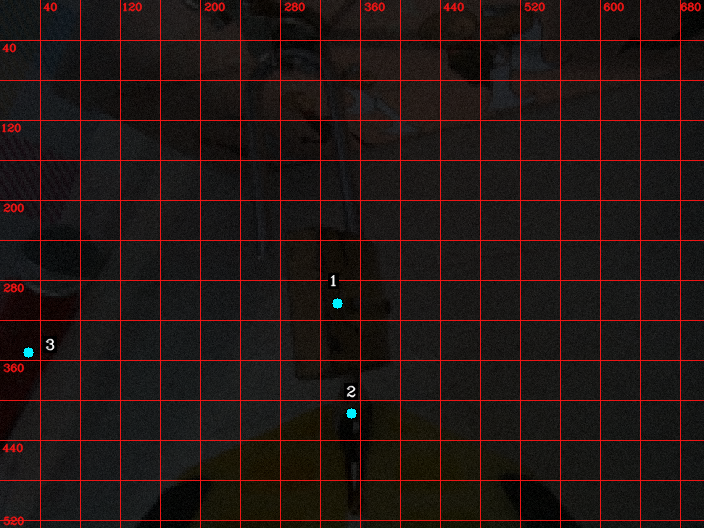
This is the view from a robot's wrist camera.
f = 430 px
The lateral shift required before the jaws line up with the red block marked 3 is 10 inches to the left.
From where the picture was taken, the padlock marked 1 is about 3 inches away.
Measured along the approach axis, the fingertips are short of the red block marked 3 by 8 inches.
